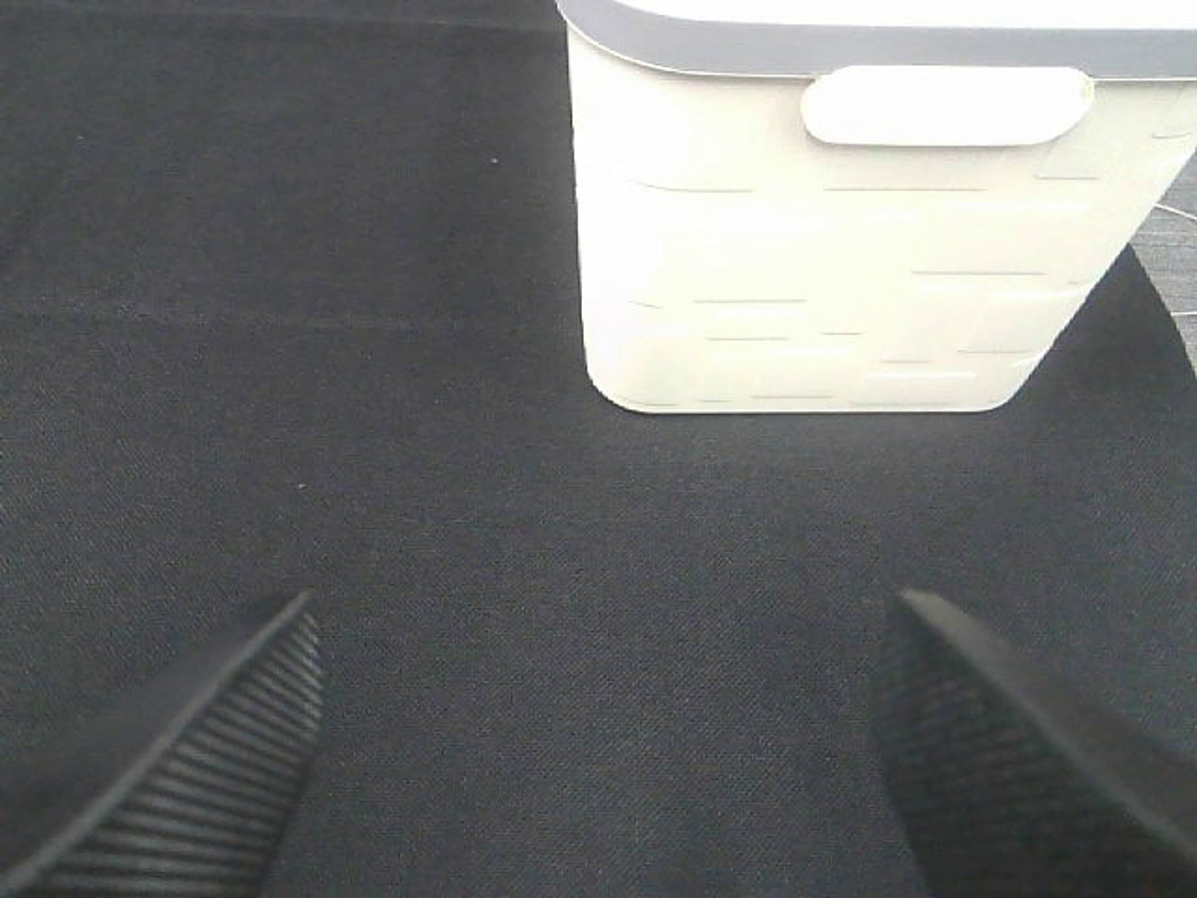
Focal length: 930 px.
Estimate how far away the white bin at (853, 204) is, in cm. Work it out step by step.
Physical size ≈ 20.8 cm
Opposite edges: (578, 205), (1151, 205)
Size in the image = 1151 − 578 = 573 px
Depth = focal length × physical size ÷ size in the image = 930 × 20.8 ÷ 573 = 33.8 cm
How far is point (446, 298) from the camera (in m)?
0.501
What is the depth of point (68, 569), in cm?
39.6
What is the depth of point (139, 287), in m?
0.497
